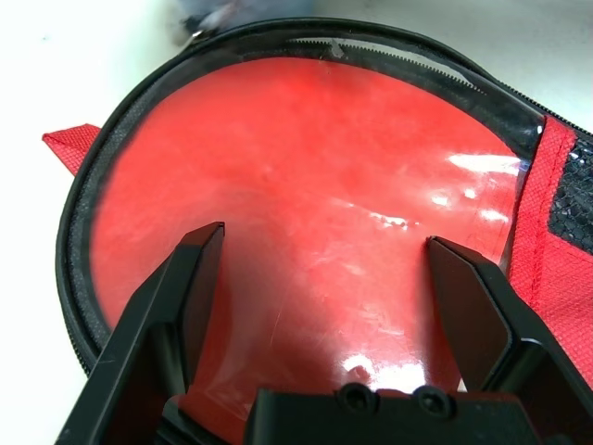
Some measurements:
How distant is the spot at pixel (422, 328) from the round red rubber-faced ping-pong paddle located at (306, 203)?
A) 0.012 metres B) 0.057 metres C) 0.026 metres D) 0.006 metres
B)

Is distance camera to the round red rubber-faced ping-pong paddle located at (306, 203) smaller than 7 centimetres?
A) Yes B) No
B)

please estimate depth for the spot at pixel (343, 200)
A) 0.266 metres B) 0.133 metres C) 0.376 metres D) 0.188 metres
B)

